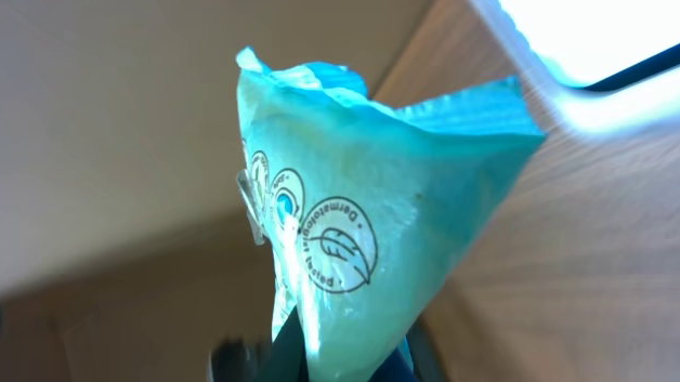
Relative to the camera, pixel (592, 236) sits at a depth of 8.3 in.
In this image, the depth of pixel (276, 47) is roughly 10.8 in.
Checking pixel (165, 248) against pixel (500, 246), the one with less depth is pixel (500, 246).
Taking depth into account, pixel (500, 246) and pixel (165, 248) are 28.6 in apart.
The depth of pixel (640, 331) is 7.9 in.
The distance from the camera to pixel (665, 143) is 6.4 in.
